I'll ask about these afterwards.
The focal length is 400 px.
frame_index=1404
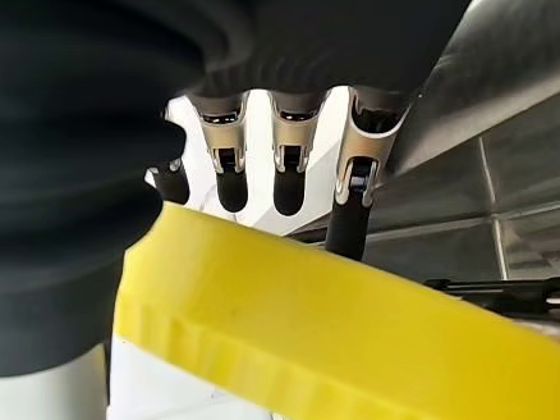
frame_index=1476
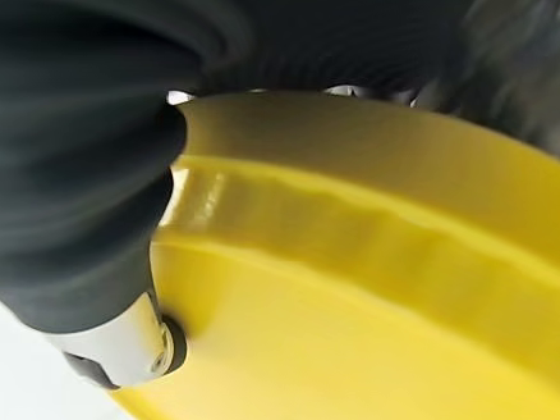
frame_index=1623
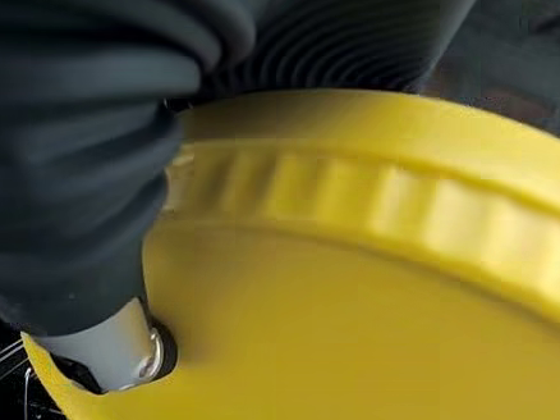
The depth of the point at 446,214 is 71 mm.
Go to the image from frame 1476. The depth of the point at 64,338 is 72 mm.
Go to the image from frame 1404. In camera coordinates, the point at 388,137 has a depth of 126 mm.
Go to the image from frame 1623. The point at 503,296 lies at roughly 69 mm from the camera.
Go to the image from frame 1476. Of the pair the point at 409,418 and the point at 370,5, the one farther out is the point at 409,418.
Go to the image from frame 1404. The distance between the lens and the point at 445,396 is 98 mm.
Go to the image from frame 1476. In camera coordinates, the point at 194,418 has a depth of 172 mm.
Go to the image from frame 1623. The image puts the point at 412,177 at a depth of 74 mm.
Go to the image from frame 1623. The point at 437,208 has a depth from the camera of 72 mm.
